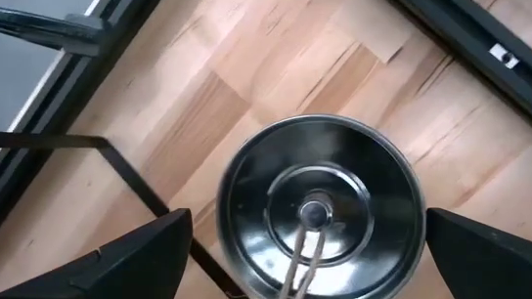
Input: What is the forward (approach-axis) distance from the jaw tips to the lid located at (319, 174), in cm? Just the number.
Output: 1.4
